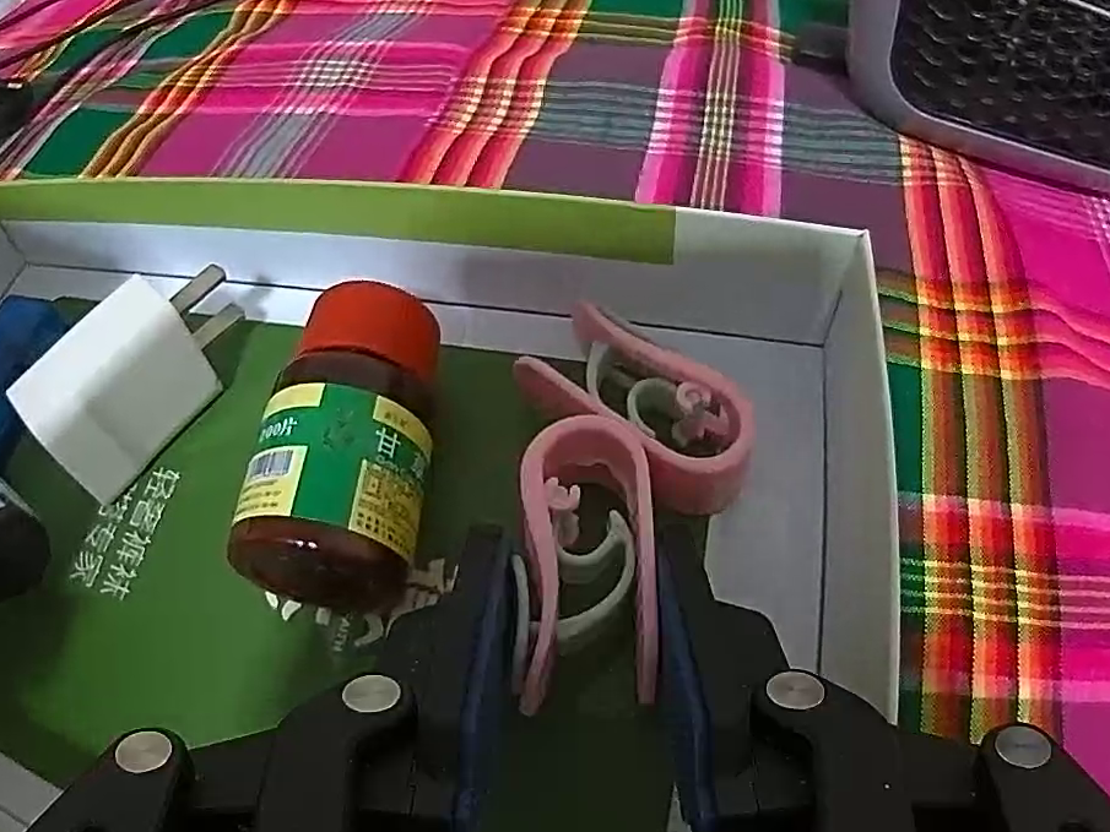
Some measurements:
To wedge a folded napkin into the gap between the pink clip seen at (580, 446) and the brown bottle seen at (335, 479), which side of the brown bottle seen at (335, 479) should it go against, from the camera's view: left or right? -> right
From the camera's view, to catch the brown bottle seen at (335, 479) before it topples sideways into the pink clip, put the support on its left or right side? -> right
